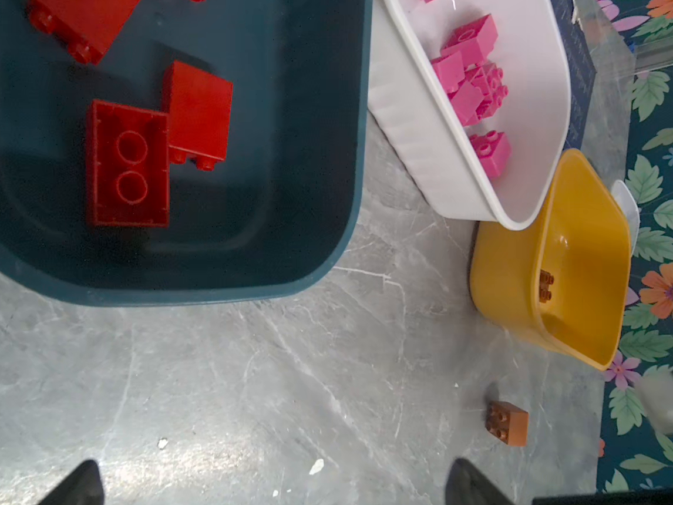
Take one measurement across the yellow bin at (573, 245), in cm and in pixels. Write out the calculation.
Real size ≈ 16.2 cm
Opposite edges: (539, 344), (570, 150)
Size in pixels = √((570 − 539)² + (344 − 150)²) = 196 px
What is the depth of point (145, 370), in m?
0.202
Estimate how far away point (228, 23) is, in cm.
21.5
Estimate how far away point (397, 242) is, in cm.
31.3
